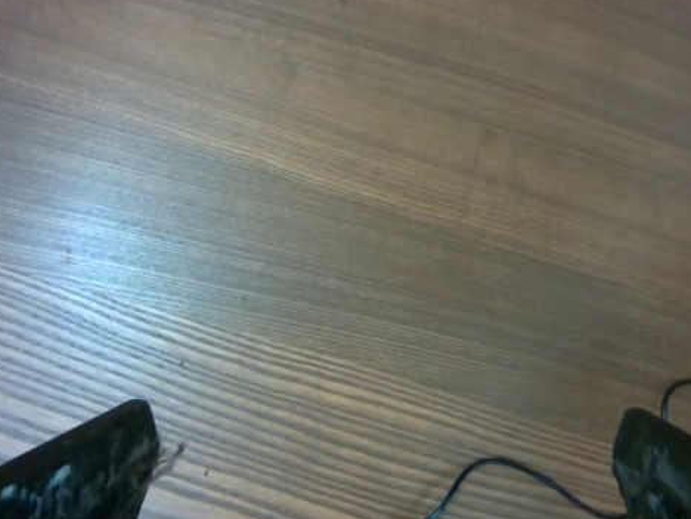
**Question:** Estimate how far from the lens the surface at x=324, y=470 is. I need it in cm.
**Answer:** It's 31.1 cm away.

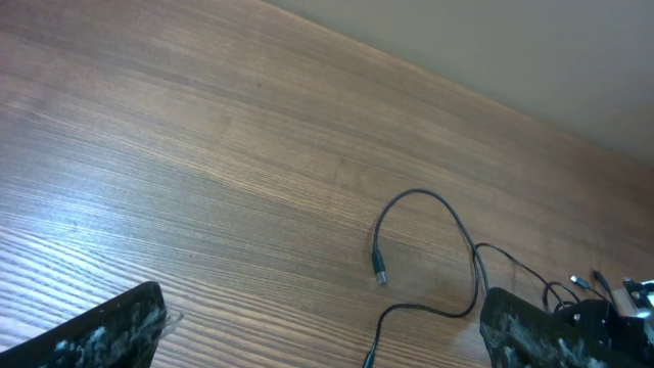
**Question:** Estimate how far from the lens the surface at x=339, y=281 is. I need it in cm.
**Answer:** It's 39.8 cm away.

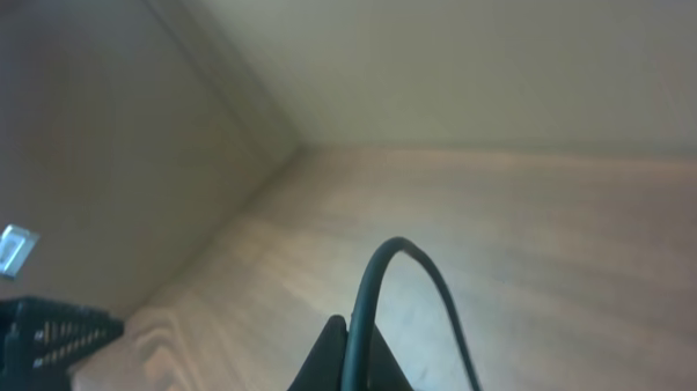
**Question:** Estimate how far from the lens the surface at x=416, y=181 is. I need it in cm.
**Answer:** It's 69.0 cm away.

